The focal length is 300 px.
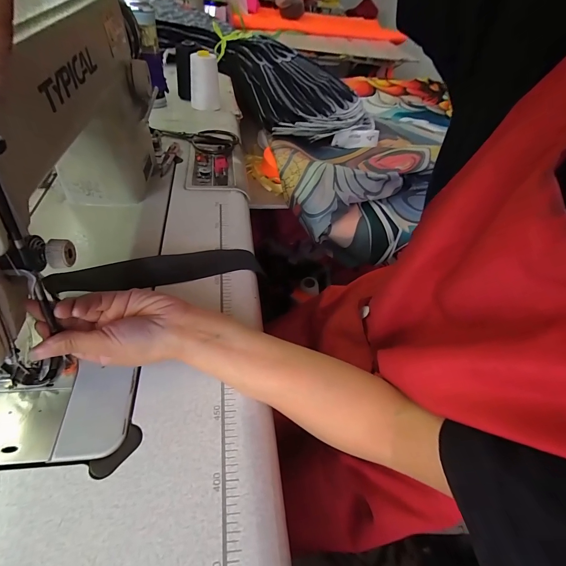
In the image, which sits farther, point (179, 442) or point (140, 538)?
point (179, 442)

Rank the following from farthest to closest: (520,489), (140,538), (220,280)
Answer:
(220,280)
(140,538)
(520,489)

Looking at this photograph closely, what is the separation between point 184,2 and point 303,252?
144.2 cm

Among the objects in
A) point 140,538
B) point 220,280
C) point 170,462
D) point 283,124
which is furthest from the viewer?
point 283,124

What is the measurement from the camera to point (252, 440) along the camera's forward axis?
24.6 centimetres

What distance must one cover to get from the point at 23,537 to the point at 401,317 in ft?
1.115

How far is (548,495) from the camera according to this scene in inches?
6.11

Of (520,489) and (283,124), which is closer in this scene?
(520,489)

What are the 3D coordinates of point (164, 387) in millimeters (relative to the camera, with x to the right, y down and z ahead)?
(-107, 93, 259)

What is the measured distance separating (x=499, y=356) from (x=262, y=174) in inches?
28.77

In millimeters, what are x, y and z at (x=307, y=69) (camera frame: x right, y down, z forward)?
(73, -728, 1053)

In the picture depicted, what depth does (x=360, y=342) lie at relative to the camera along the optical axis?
0.429 m

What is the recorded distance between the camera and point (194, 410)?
252 mm

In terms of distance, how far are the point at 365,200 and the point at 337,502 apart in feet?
1.970

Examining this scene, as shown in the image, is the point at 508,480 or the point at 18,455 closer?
the point at 508,480

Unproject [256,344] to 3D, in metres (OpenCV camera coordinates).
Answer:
(-0.025, 0.054, 0.260)

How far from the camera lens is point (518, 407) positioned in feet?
0.557

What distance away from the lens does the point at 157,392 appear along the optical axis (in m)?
0.256

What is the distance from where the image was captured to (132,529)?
19.5cm

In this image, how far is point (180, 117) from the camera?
2.132ft

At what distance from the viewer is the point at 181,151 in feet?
1.775

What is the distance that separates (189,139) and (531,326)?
0.588 metres

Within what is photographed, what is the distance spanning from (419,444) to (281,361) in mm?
124
